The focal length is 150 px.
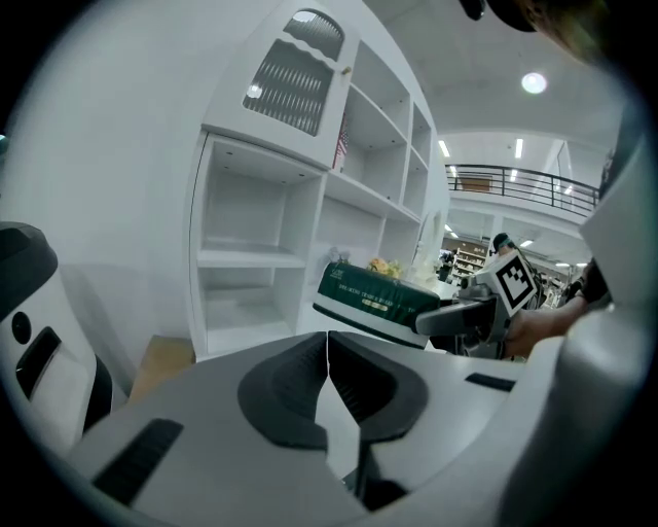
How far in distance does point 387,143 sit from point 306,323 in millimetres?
883

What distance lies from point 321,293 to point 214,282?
482 millimetres

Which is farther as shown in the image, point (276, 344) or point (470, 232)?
point (470, 232)

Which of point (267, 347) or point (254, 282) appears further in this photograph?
point (254, 282)

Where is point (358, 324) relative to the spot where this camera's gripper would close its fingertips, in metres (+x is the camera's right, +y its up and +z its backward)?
(0.032, -0.030, -0.082)

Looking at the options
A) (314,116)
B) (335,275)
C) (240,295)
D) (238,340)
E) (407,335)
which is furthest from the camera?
(240,295)

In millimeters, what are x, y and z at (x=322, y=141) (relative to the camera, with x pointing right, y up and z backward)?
(-13, 293, -324)

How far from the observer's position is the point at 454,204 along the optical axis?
3.20m

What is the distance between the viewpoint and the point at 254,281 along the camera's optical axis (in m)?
0.58

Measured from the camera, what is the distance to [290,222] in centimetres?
50.4

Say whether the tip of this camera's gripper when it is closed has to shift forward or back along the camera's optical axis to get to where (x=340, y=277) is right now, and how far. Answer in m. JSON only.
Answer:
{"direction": "forward", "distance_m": 0.102}

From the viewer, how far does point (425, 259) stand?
1684 millimetres

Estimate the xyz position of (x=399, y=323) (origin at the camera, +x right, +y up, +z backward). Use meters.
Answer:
(0.088, -0.077, -0.173)

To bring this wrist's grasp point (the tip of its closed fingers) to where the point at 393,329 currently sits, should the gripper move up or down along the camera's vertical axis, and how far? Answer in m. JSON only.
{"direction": "down", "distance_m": 0.032}

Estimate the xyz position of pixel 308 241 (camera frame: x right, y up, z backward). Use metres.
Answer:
(-0.051, 0.053, -0.410)

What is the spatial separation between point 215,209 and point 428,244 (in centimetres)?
197.0

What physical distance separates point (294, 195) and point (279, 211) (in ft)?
0.35

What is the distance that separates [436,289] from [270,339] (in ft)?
5.49

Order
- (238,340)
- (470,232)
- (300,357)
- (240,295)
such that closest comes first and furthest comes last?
(300,357)
(238,340)
(240,295)
(470,232)

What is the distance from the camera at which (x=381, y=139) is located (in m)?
0.59

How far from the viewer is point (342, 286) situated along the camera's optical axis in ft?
0.68

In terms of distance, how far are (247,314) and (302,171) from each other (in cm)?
49.5

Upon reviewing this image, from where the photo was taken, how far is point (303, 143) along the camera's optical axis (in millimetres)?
300

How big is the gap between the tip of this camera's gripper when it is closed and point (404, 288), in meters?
0.11

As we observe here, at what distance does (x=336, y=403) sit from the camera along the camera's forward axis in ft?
0.83

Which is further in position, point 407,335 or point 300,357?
point 407,335

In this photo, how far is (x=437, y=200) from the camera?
5.065 feet
